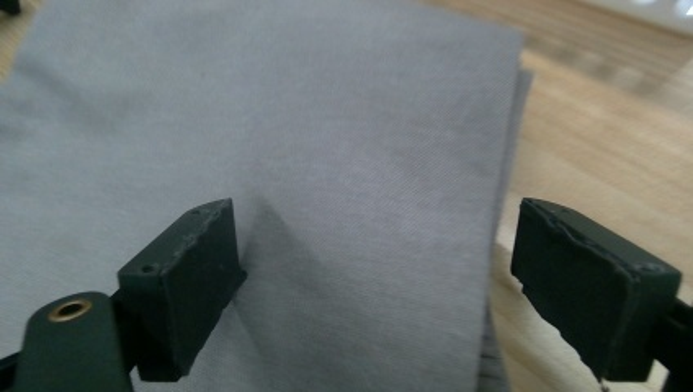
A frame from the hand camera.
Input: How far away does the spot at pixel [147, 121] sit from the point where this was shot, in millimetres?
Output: 140 millimetres
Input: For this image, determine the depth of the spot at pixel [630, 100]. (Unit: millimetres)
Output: 125 millimetres
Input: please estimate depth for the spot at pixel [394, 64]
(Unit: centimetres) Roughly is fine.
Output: 13 centimetres
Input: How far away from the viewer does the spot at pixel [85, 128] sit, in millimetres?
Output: 142 millimetres
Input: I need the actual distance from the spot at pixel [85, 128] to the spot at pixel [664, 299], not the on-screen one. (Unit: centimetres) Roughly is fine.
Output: 18 centimetres
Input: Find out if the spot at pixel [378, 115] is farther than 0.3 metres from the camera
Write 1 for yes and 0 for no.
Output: 0
